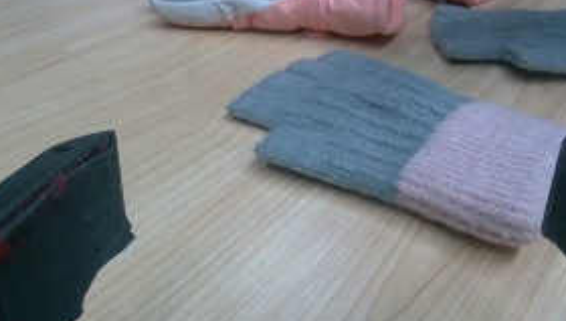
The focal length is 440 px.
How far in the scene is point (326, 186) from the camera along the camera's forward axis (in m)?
0.191

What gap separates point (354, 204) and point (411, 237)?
27 mm

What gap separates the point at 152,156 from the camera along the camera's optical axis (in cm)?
21.2

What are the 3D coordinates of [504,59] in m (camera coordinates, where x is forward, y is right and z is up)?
(0.275, 0.143, 0.065)

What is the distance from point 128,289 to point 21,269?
0.312ft

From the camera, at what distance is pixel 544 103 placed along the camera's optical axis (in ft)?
0.768

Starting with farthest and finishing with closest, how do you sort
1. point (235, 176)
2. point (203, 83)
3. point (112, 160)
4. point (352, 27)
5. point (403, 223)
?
point (352, 27) → point (203, 83) → point (235, 176) → point (403, 223) → point (112, 160)

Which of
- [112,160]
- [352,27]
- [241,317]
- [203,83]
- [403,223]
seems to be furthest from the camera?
[352,27]

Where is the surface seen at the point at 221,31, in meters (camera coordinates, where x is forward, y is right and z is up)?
(0.331, -0.047, 0.099)

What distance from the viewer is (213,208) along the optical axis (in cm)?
18.3

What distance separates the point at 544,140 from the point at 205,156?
0.487ft

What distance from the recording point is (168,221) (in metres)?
0.179

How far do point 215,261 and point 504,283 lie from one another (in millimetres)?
101

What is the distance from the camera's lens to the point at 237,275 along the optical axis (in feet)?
0.516

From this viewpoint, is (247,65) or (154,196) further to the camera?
(247,65)

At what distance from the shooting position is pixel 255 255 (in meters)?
0.164

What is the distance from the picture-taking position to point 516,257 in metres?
0.157

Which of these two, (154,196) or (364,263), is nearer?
(364,263)

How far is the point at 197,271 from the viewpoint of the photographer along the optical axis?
0.159m

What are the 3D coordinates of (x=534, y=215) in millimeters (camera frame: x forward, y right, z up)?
(147, 85, -18)

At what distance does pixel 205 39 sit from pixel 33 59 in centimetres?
11.9

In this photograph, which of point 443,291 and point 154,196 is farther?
point 154,196

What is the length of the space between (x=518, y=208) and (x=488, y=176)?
0.018m
